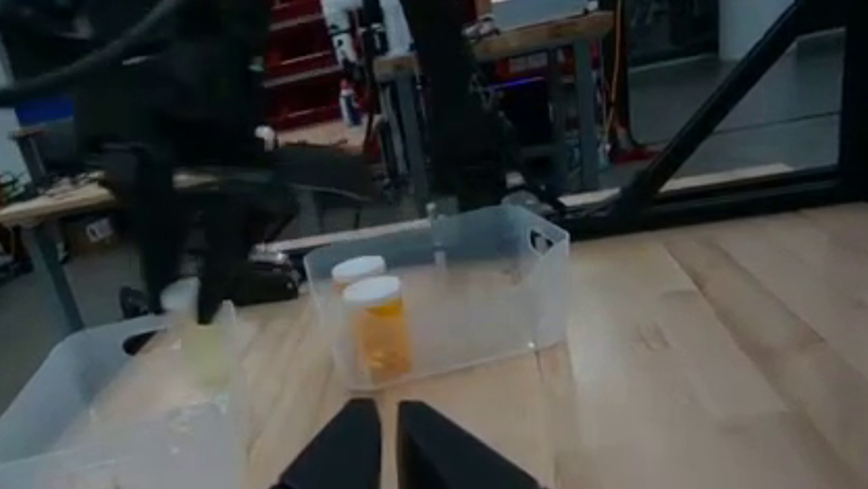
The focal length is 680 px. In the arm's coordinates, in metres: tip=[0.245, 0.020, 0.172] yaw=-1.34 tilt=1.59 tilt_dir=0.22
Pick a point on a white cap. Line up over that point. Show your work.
White cap: at (369, 292)
Going straight down, the gripper lands: below the picture
Gap right in the picture ~ -0.003 m
Gap up in the picture ~ 0.396 m
Picture right, in the arm's axes = (cos(yaw), sin(yaw)) = (cos(-1.34), sin(-1.34)) = (0.229, -0.973)
Picture up, in the arm's axes = (-sin(yaw), cos(yaw)) = (0.973, 0.229)
Move = gap right * picture right + gap up * picture up = -0.003 * (0.229, -0.973) + 0.396 * (0.973, 0.229) = (0.385, 0.094) m
New position = tip + move = (0.245, 0.020) + (0.385, 0.094) = (0.630, 0.114) m
Distance to move = sqrt(0.385**2 + 0.094**2) = 0.396 m
Lined up already (within 0.02 m)? 0.396 >= 0.02, so no
